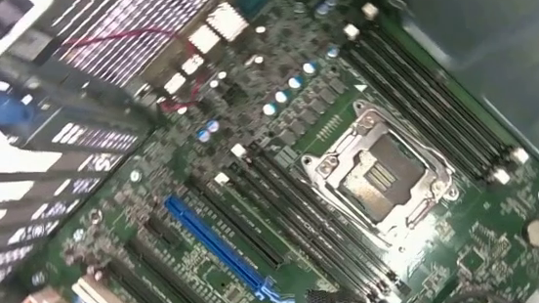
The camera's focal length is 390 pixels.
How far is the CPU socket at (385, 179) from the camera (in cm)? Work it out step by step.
Actual size ≈ 8.6 cm
Edge pixels: (336, 140), (427, 213)
Apparent size = √((427 - 336)² + (213 - 140)²) = 117 px
Distance from the camera = focal length · actual size / apparent size = 390 · 8.6 / 117 = 28.7 cm
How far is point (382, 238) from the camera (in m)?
0.28
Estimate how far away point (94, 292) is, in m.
0.27
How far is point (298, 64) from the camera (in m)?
0.29
